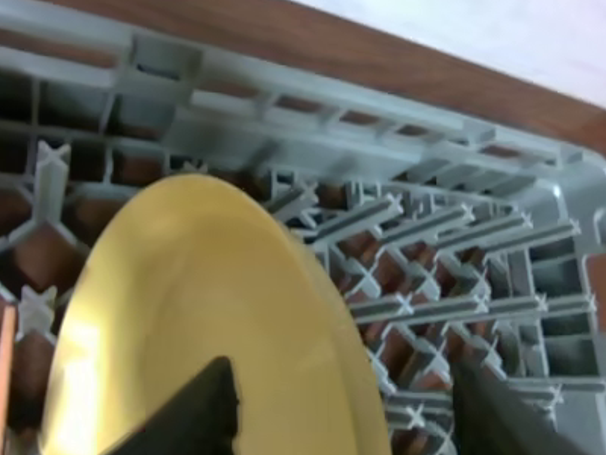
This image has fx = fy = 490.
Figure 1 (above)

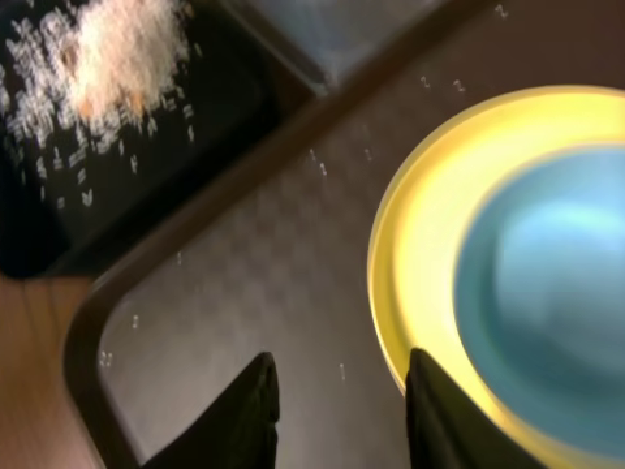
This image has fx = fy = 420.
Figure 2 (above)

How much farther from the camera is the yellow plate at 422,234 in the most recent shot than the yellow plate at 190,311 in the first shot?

1.4 inches.

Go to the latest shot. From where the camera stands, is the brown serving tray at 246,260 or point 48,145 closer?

The brown serving tray at 246,260.

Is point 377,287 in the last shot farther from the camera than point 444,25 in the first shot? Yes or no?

No.

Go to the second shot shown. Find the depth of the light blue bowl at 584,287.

Around 7.7 inches.

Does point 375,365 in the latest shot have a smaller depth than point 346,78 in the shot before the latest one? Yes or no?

Yes.

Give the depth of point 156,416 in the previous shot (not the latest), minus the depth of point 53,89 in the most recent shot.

-9.2 inches.

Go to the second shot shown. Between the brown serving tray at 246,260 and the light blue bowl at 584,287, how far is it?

Around 6.9 inches.

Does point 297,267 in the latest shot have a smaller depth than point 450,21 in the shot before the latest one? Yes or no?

Yes.

